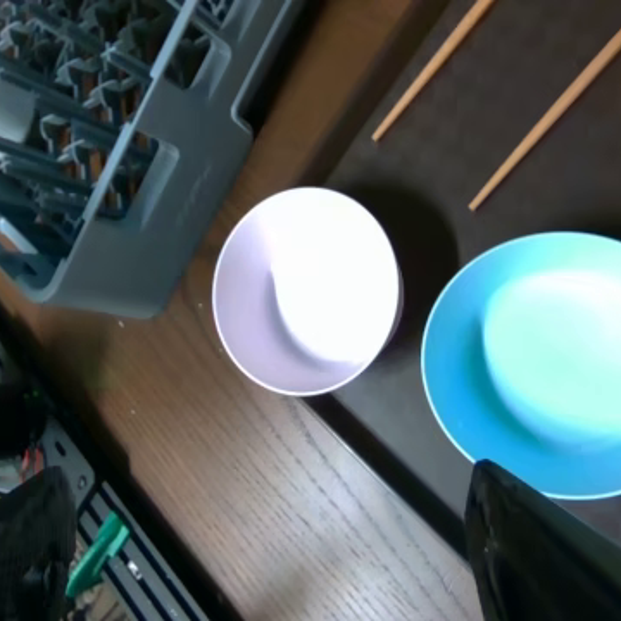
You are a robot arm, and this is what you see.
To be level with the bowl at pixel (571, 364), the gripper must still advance 177 millimetres.
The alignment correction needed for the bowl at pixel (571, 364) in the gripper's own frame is 159 millimetres to the right and 74 millimetres down.
